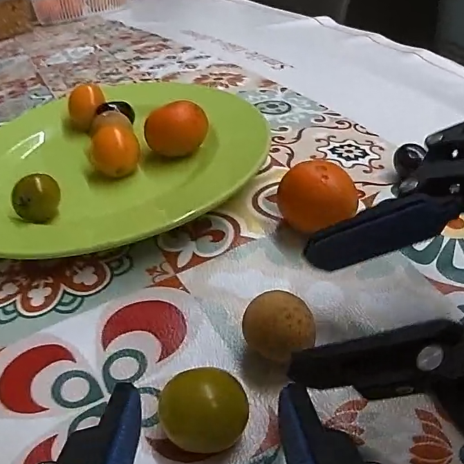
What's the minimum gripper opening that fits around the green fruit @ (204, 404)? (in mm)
28 millimeters
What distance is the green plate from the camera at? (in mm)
240 millimeters
